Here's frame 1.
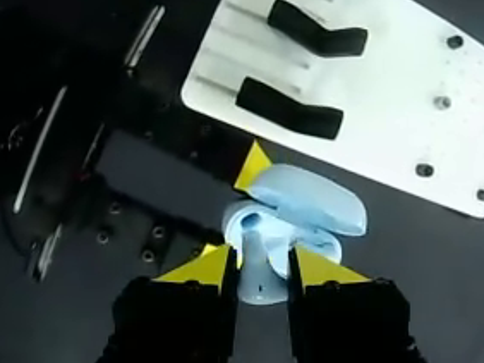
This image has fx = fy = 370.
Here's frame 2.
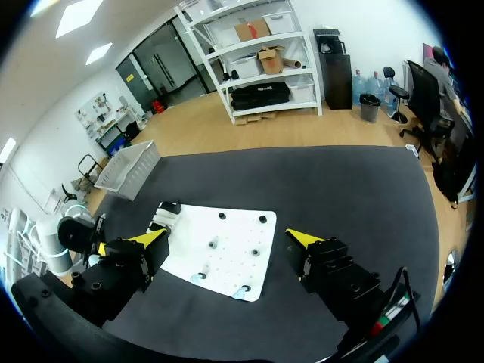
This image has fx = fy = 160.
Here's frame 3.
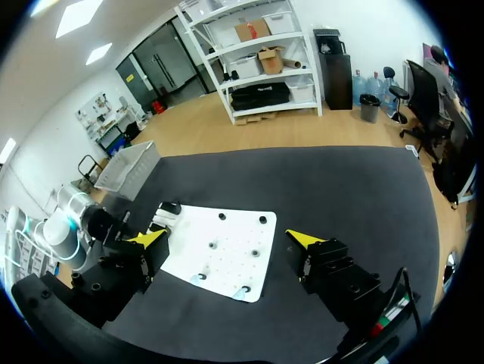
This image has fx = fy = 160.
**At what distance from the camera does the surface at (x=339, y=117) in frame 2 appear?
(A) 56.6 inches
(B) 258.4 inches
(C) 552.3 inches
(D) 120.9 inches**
(A) 56.6 inches

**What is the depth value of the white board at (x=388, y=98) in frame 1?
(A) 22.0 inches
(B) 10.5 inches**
(B) 10.5 inches

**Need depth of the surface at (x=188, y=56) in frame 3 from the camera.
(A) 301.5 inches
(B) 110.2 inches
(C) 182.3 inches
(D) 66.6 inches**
(B) 110.2 inches

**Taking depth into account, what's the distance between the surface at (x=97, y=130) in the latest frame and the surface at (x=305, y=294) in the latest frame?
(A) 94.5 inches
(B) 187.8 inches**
(B) 187.8 inches

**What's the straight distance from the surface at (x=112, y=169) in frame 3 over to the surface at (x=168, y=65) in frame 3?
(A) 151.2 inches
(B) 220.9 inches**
(A) 151.2 inches

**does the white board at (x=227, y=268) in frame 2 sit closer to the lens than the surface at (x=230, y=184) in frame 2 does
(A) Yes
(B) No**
(A) Yes

